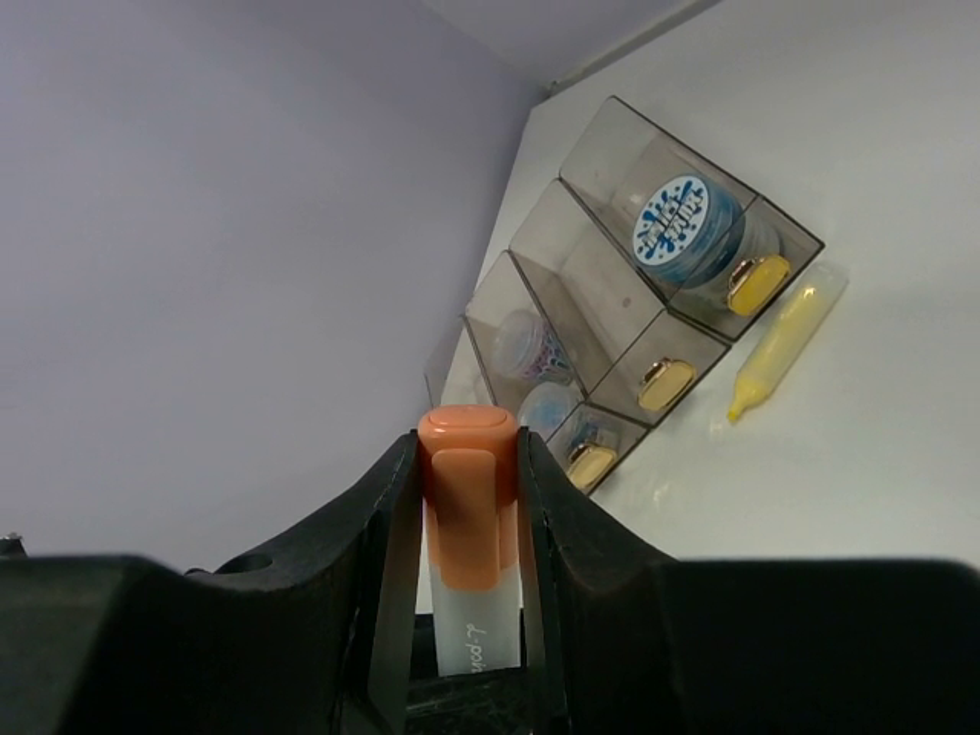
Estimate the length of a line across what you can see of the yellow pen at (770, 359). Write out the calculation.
Actual size ≈ 10.4 cm
Endpoints: (731, 419), (834, 265)
Apparent size = √((834 − 731)² + (419 − 265)²) = 185 px
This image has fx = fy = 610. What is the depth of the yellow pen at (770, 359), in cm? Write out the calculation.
Depth = focal length × actual size / apparent size = 610 × 10.4 / 185 = 34.3 cm
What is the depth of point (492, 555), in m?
0.146
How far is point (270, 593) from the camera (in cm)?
4.6
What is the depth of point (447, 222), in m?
0.730
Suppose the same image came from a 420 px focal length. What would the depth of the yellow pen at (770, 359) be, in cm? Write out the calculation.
Depth = focal length × actual size / apparent size = 420 × 10.4 / 185 = 23.6 cm
